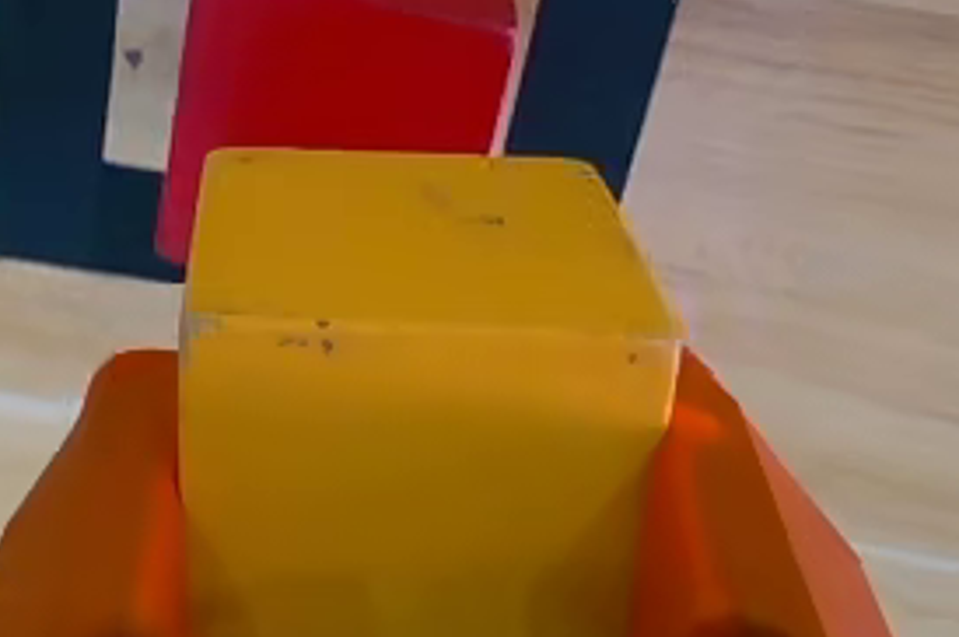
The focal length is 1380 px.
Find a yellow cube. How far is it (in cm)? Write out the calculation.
Pixel: (428, 337)
Edges: (180, 417), (659, 433)
Size in pixels = √((659 − 180)² + (433 − 417)²) = 479 px
Actual size ≈ 4.2 cm
Depth = focal length × actual size / size in pixels = 1380 × 4.2 / 479 = 12.1 cm
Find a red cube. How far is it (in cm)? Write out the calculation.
Pixel: (344, 29)
Edges: (179, 74), (494, 123)
Size in pixels = √((494 − 179)² + (123 − 74)²) = 319 px
Actual size ≈ 3.9 cm
Depth = focal length × actual size / size in pixels = 1380 × 3.9 / 319 = 16.9 cm
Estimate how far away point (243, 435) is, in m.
0.12
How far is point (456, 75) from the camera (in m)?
0.17
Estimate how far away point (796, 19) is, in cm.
20.0
